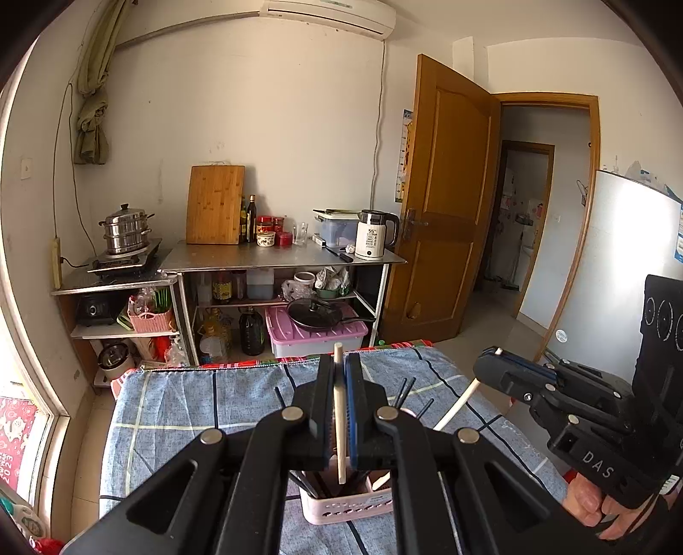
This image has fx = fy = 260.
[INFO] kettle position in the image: <373, 235>
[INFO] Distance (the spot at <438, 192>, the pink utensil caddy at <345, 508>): 1.5 m
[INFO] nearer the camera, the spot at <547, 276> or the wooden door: the wooden door
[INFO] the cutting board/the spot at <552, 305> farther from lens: the spot at <552, 305>
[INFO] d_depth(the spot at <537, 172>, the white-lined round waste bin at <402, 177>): not visible
